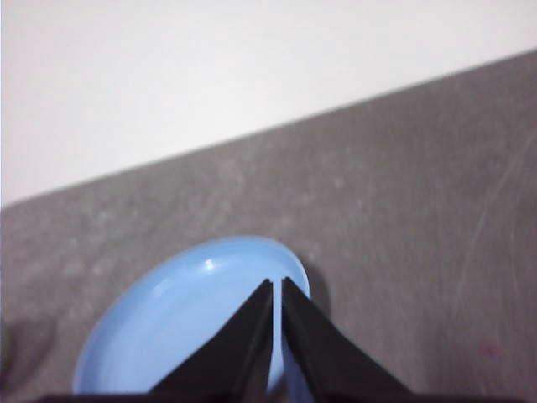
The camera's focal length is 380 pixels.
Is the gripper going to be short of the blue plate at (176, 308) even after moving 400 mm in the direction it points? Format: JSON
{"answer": false}
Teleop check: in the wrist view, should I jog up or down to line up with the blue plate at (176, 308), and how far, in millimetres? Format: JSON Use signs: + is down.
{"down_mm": 151}
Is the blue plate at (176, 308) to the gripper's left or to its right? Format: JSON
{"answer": "left"}
